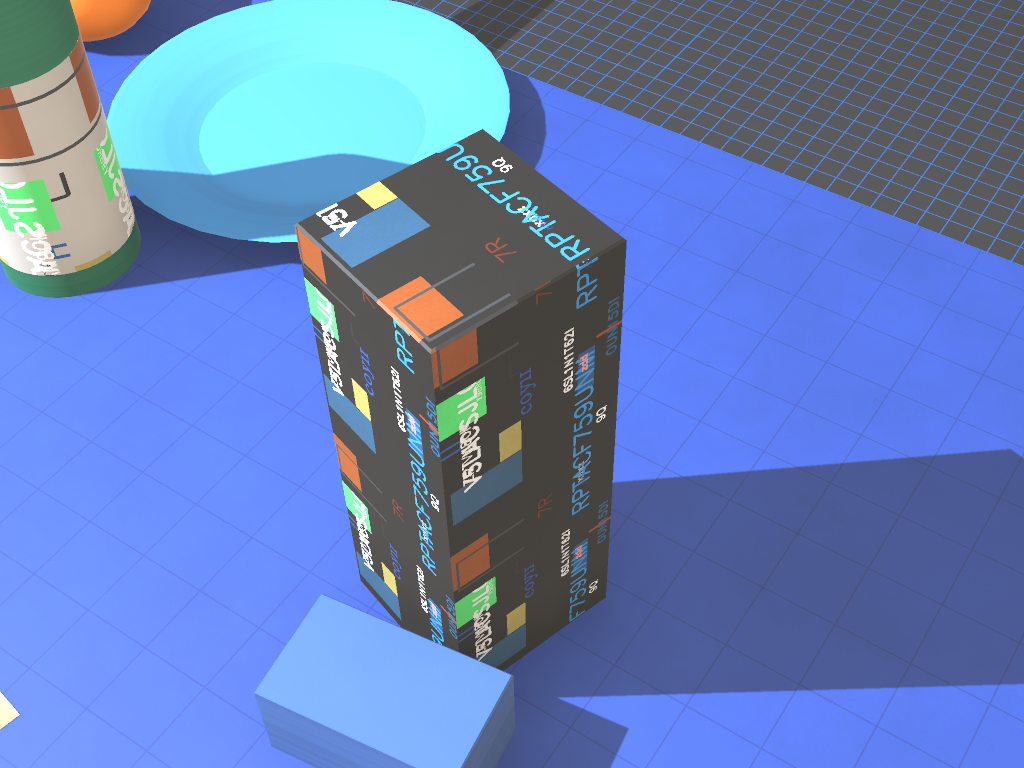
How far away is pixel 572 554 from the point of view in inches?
19.50

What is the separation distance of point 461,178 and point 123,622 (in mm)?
242

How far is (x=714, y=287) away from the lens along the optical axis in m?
0.65

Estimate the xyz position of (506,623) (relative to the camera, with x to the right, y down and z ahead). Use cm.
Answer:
(-0.2, 8.8, 49.4)

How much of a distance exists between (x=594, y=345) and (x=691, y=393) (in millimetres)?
200

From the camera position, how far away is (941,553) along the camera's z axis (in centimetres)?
54.9

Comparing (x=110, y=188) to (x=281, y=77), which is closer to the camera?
(x=110, y=188)

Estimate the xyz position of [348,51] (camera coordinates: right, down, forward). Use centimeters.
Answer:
(-9.4, -19.2, 77.9)

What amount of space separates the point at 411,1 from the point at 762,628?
154.4 centimetres

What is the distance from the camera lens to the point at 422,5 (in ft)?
6.25

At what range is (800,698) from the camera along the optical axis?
507 mm

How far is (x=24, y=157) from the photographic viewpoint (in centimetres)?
59.5

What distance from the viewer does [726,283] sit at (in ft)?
2.15

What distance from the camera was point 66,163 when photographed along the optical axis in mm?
607

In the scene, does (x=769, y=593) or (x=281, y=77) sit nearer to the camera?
(x=769, y=593)

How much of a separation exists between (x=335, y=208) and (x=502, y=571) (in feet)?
0.47

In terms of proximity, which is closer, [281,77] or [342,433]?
[342,433]
